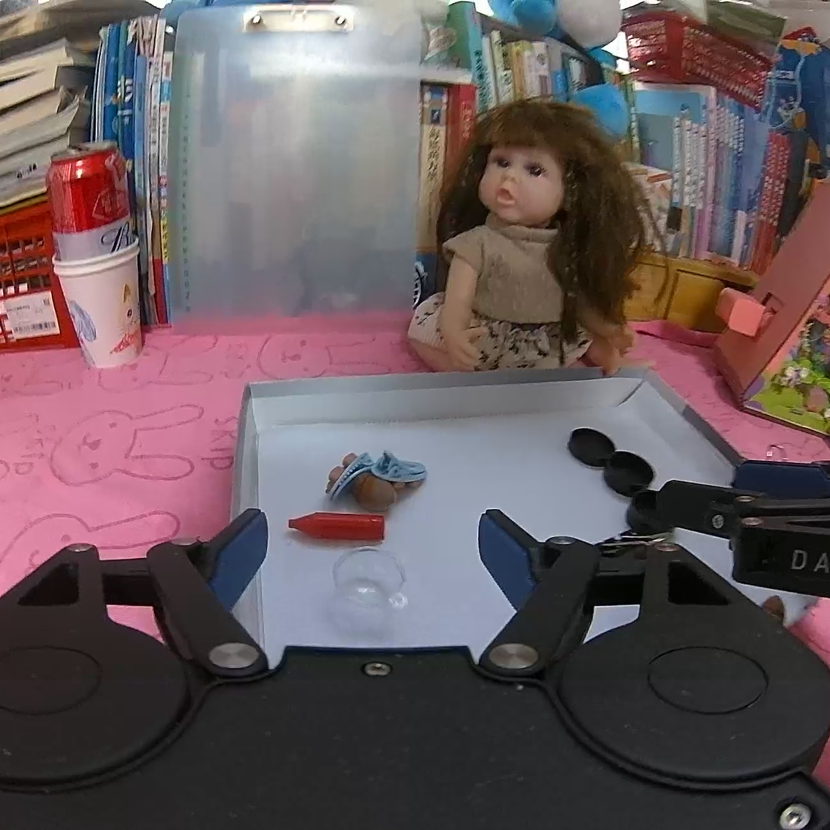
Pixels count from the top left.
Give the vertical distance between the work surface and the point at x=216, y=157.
about 15.7 cm

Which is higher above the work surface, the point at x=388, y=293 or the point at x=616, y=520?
the point at x=388, y=293

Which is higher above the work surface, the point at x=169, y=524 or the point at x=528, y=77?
the point at x=528, y=77

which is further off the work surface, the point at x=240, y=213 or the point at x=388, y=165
the point at x=388, y=165

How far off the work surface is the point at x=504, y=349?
about 1.6 cm

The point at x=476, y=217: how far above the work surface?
about 11.6 cm

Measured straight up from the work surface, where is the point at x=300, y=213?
about 10.3 cm

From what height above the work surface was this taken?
about 18.1 cm

